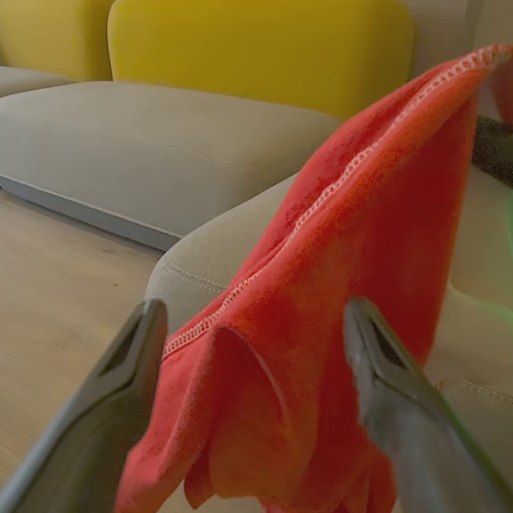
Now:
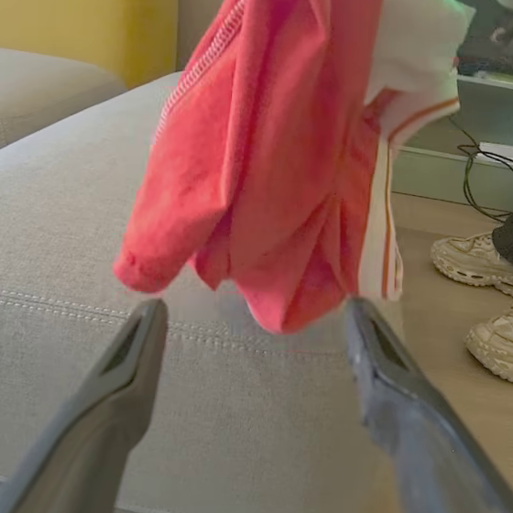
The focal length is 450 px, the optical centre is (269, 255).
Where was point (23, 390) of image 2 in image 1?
hidden
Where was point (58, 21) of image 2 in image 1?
[302, 76]
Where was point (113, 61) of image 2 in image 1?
[346, 109]
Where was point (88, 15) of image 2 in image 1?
[328, 70]
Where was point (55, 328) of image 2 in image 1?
hidden
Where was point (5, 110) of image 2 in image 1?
[262, 156]
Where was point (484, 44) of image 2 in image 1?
out of view
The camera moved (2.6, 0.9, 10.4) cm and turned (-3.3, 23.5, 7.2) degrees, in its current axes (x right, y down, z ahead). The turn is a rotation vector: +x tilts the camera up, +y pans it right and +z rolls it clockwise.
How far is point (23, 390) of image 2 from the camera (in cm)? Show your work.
Match in image 1: hidden, so can't triangulate
Depth by eye ≈ 38.4 cm
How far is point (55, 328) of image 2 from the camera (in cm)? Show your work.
Match in image 1: hidden, so can't triangulate
Depth by eye ≈ 36.6 cm
